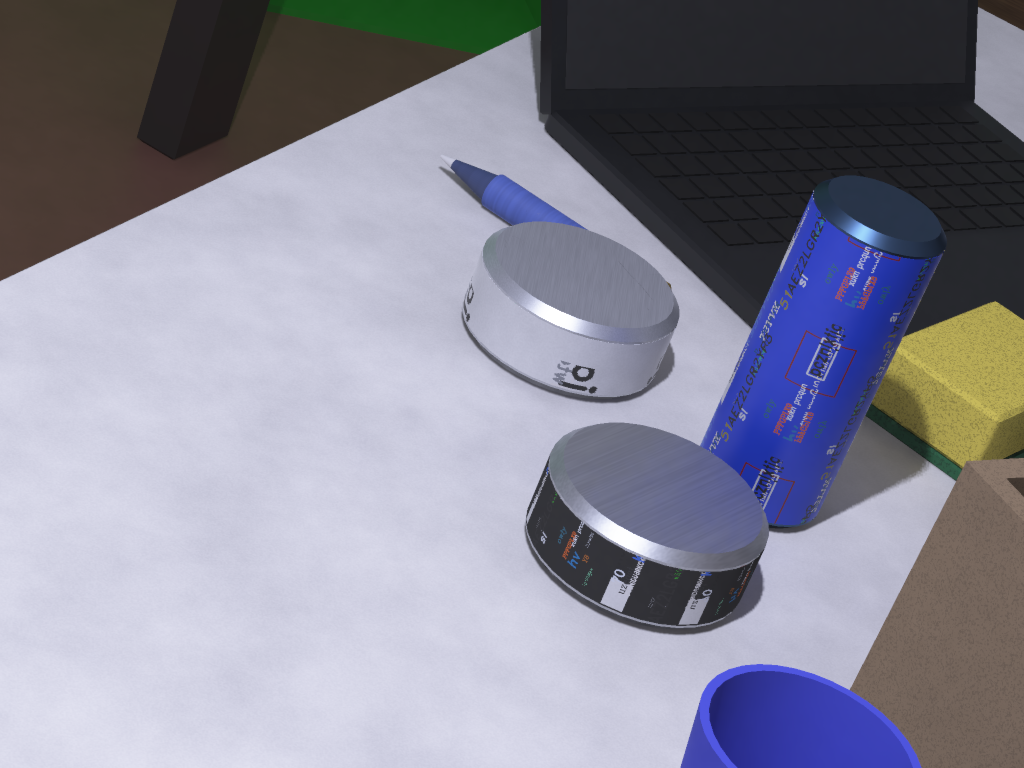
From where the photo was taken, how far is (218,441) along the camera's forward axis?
0.962 meters

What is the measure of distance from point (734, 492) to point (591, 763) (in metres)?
0.144

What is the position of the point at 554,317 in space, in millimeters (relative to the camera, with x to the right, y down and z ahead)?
(17, -26, 1051)

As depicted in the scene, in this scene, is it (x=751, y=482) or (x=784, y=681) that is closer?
(x=784, y=681)

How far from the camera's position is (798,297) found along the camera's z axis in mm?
989

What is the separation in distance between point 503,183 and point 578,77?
0.118 meters

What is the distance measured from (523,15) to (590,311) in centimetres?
201.0

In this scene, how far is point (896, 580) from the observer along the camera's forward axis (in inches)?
40.77

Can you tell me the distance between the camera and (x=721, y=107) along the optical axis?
4.360ft

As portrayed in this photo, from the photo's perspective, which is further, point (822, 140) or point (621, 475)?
point (822, 140)

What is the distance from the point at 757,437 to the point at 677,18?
1.152 feet

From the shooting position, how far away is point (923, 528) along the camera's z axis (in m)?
1.075

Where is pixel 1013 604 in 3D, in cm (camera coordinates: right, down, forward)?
(16.2, 7.1, 86.1)

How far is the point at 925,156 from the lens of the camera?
136.0 cm

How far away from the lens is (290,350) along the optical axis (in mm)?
1029

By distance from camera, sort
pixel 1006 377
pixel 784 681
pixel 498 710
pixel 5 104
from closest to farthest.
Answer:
pixel 784 681 < pixel 498 710 < pixel 1006 377 < pixel 5 104

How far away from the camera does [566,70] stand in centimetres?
126.3
